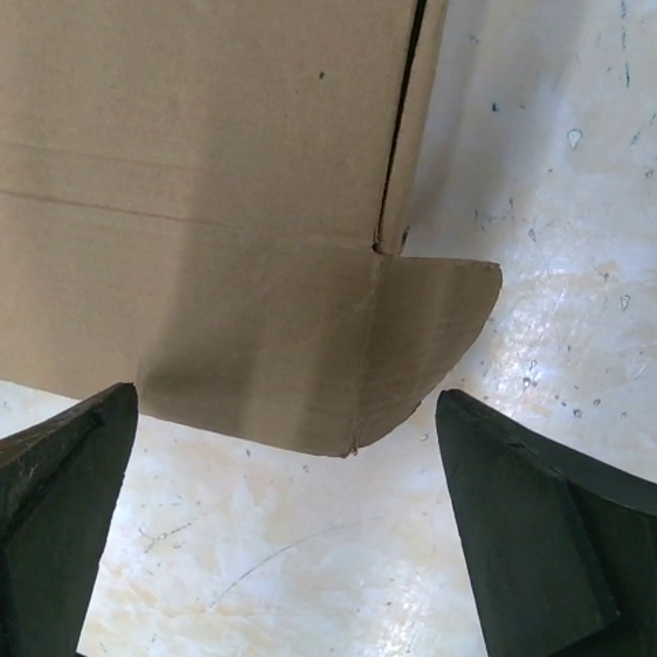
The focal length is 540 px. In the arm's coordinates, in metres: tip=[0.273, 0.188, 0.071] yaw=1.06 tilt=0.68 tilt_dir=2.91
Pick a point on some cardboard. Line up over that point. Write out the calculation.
Cardboard: pixel (112, 190)
Going straight down, the gripper lands at: (280, 405)
Gap right in the picture ≈ -0.043 m
Gap up in the picture ≈ 0.058 m
Picture right, in the arm's axes = (cos(yaw), sin(yaw)) = (cos(1.06), sin(1.06)) = (0.489, 0.872)
Picture up, in the arm's axes = (-sin(yaw), cos(yaw)) = (-0.872, 0.489)
Move = gap right · picture right + gap up · picture up = -0.043 · (0.489, 0.872) + 0.058 · (-0.872, 0.489) = (-0.072, -0.009) m
Goal = tip + move = (0.273, 0.188) + (-0.072, -0.009) = (0.201, 0.179) m
Length of the move = √((-0.072)² + (-0.009)²) = 0.073 m
Lined up before the move (within 0.02 m)? 0.073 ≥ 0.02, so no
